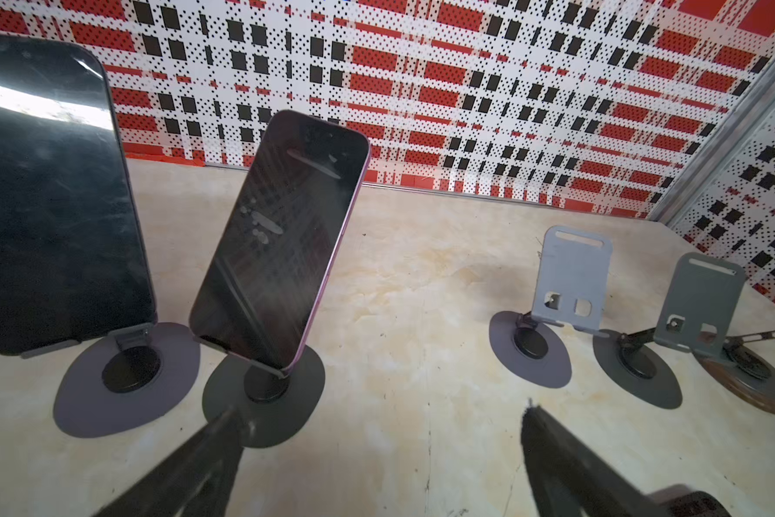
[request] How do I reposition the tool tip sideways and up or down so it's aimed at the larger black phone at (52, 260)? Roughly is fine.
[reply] 17 centimeters to the left; 2 centimeters up
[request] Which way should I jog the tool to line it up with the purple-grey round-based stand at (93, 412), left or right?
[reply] left
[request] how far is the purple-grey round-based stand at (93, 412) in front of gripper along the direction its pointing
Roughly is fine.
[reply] 7 centimeters
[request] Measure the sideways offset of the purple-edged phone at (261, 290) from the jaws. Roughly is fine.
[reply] 7 centimeters to the left
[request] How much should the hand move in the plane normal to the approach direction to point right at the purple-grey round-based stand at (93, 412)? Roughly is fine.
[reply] 19 centimeters to the left; 8 centimeters down
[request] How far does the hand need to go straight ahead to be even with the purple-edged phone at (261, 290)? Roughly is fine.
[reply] 9 centimeters
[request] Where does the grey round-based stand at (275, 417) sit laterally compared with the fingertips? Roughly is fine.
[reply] 7 centimeters to the left
